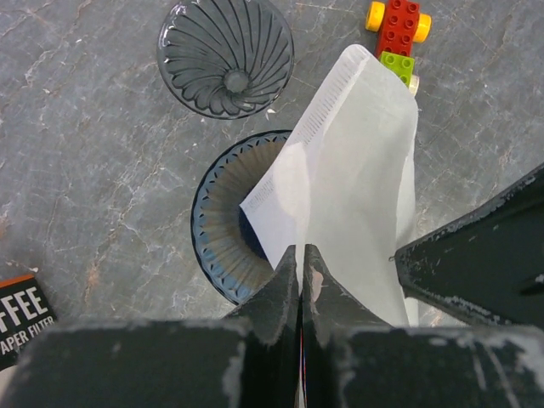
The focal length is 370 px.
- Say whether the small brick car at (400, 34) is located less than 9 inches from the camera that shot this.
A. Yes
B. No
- B.
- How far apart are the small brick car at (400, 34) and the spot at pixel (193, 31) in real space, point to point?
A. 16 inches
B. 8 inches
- B.
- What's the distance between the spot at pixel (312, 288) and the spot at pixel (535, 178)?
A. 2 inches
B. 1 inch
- A.
